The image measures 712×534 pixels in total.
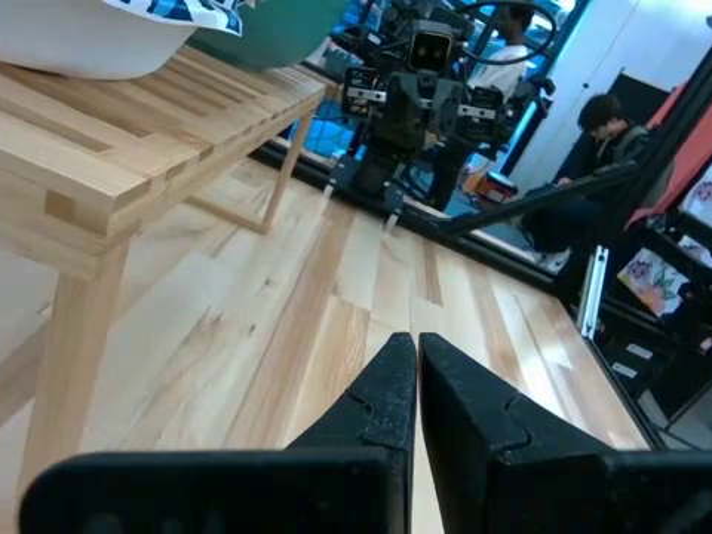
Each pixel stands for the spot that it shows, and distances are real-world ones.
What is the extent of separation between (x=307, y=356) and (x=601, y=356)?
1.503 ft

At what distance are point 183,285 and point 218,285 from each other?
32 millimetres

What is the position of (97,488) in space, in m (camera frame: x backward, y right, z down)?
(-0.036, -0.019, 0.016)

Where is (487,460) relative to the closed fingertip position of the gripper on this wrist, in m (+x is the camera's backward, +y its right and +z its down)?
(0.049, 0.003, 0.005)

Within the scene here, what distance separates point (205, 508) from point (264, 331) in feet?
1.189

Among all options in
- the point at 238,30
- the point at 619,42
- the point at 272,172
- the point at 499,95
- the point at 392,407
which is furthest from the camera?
the point at 619,42

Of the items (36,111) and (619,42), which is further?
(619,42)

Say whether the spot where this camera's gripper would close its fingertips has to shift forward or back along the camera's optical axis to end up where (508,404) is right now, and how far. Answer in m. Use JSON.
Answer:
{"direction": "back", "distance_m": 0.040}

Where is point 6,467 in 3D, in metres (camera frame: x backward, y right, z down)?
(-0.223, -0.161, 0.093)

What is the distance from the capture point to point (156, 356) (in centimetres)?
31.9

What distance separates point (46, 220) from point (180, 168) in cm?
4.6

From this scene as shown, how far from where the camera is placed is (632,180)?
0.742 m

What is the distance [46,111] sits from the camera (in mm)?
146

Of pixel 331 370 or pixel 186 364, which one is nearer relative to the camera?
pixel 186 364

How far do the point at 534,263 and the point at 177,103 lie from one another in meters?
0.762

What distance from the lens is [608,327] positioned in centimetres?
81.9

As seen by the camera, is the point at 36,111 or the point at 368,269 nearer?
the point at 36,111

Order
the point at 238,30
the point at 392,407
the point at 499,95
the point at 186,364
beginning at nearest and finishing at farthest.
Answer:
the point at 392,407 < the point at 238,30 < the point at 186,364 < the point at 499,95

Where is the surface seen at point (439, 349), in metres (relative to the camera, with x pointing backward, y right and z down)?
(-0.094, 0.017, 0.016)

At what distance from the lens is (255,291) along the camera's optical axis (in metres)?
0.436

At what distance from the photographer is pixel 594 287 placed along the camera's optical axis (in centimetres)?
71.4

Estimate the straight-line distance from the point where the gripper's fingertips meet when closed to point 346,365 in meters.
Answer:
0.297

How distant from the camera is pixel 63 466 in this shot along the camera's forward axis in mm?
36

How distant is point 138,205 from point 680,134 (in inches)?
32.27

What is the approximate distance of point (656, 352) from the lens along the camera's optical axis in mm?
847

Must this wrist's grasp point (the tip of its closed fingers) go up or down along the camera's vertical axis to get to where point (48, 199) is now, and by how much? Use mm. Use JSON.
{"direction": "up", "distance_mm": 37}

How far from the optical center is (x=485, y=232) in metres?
0.859
